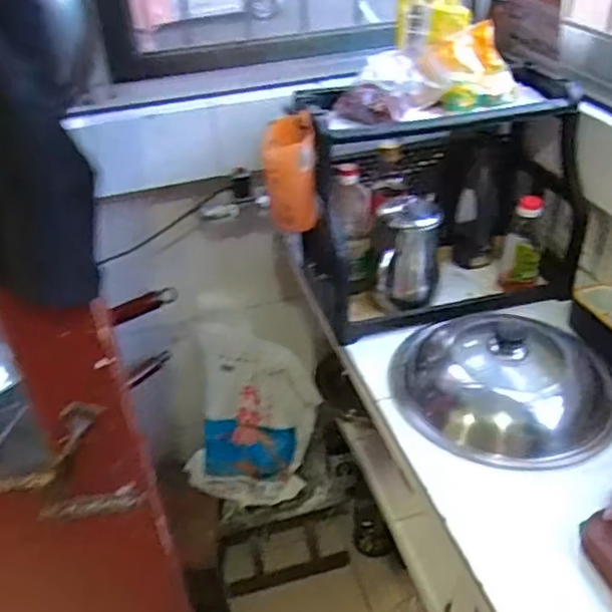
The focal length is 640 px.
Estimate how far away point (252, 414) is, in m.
1.423
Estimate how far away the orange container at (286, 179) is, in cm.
95.9
